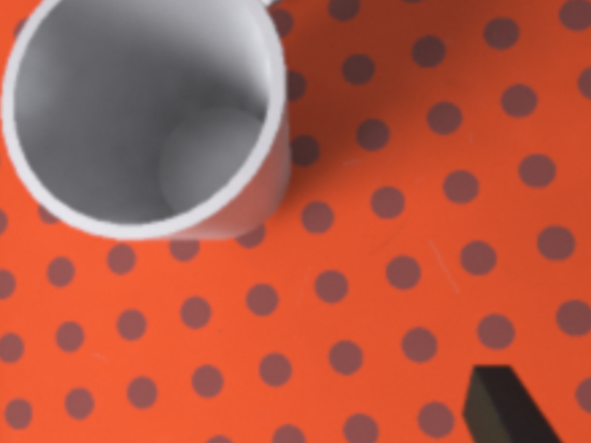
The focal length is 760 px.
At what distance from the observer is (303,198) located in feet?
0.804

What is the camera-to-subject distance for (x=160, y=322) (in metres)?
0.245

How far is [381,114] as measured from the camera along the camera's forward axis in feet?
0.807

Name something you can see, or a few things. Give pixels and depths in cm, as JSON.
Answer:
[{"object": "cup", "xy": [149, 101], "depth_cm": 22.7}]

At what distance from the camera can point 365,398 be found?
0.768 feet
